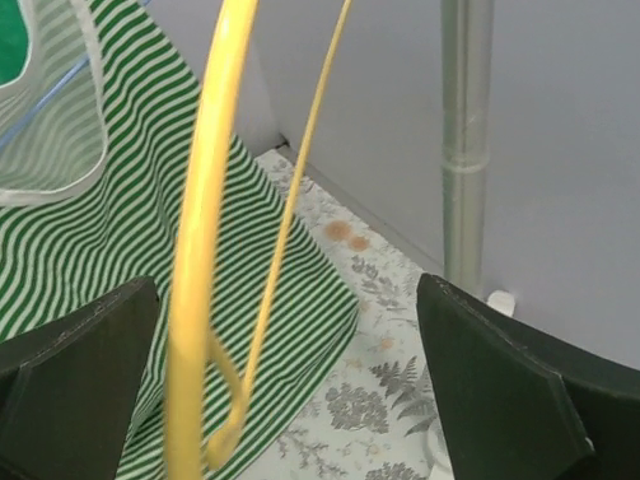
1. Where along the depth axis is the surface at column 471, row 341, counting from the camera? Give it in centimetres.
Its depth is about 10.7 centimetres.
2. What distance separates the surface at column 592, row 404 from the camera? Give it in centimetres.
That's 6.5 centimetres.
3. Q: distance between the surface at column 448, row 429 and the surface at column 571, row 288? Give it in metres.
Approximately 0.441 metres.
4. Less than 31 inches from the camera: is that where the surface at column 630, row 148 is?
yes
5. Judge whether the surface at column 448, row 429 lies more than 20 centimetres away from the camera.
no
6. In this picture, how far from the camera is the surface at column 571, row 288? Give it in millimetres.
Around 506 millimetres.
